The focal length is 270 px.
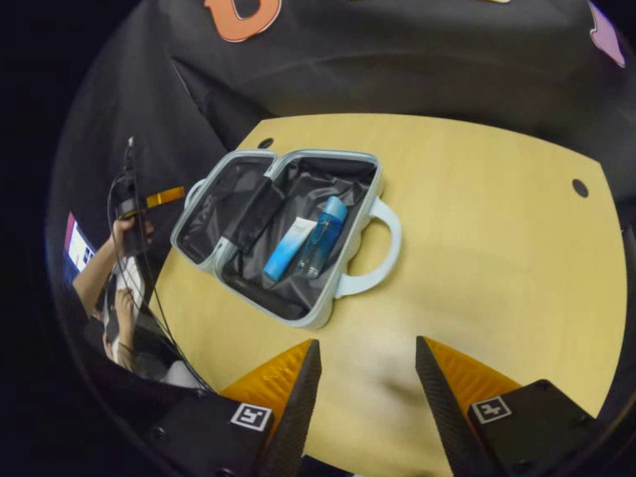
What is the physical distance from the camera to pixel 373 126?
1.990 feet

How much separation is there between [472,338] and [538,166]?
0.41 m

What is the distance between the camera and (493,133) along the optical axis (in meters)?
0.48

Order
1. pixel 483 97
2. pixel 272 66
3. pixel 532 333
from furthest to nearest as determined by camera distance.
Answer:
pixel 272 66 > pixel 483 97 > pixel 532 333

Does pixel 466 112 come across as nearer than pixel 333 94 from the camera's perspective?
Yes

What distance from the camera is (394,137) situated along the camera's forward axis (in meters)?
0.56

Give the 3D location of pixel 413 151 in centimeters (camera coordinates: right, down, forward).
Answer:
(19.4, -21.0, 52.1)

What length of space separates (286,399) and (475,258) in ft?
1.23

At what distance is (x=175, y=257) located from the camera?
61.2cm

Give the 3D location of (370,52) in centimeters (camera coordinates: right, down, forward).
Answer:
(10.5, -52.2, 52.2)

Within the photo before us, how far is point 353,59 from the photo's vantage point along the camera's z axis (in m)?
0.56

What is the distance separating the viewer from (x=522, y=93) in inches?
16.49

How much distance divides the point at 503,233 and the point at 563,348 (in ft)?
0.78

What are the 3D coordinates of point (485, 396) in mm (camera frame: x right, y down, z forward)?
(67, 75, 80)

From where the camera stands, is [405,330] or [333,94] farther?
[333,94]

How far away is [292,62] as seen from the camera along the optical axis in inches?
24.88

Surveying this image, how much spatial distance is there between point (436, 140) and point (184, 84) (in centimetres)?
75.5

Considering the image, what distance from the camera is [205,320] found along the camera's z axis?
484 mm

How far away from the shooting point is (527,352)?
266 millimetres

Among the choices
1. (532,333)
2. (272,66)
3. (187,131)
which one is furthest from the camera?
(187,131)

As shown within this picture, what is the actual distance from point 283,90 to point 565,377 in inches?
40.00

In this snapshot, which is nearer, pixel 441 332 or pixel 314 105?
pixel 441 332

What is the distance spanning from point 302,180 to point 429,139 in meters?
0.29
